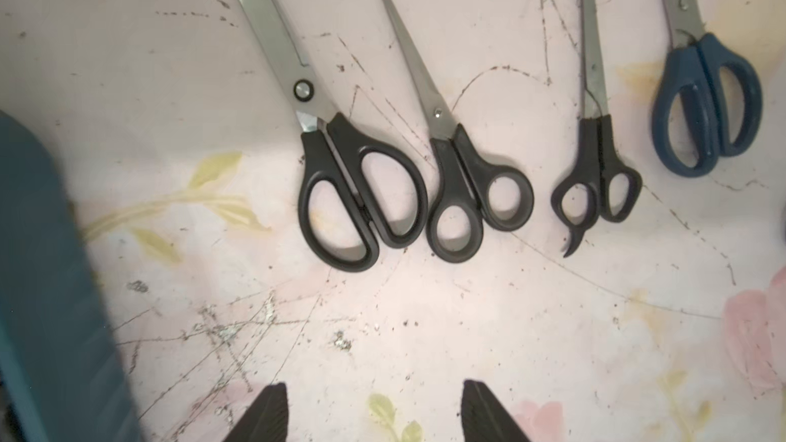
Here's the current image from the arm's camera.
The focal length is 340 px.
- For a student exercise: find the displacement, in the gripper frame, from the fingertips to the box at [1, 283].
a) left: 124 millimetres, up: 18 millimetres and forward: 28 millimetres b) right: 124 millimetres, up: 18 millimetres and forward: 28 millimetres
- a
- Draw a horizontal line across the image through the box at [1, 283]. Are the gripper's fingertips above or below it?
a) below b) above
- a
